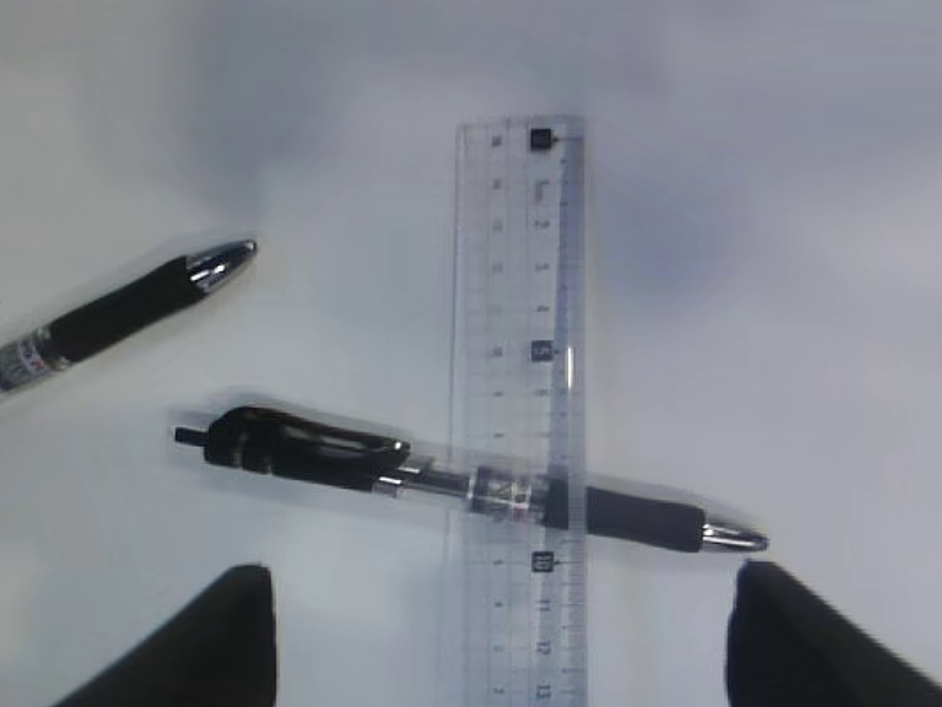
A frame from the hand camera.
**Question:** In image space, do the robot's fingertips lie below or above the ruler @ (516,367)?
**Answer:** below

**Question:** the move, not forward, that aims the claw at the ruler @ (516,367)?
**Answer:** right: 0.5 centimetres, up: 0.3 centimetres

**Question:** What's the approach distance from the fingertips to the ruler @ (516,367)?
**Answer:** about 9.9 centimetres

